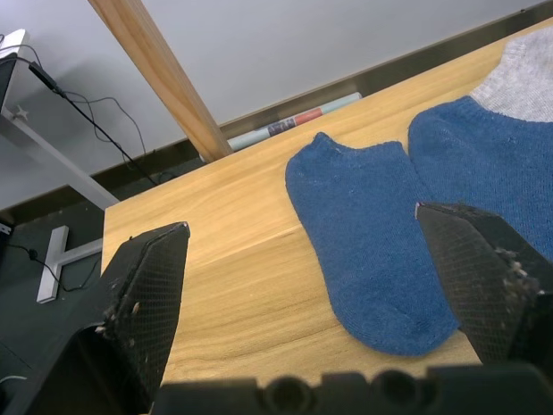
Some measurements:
The camera sees point <1, 48> at a depth of 882 mm.
The range from the camera to point <207, 366> is 244 mm.
Point <333, 338> sits 225 mm from the camera.
Along the camera's viewing axis, point <480, 151> is 257 mm out.
The depth of point <347, 239> is 254 mm.
The actual distance between point <333, 338> and point <207, 366> is close to 91 mm.
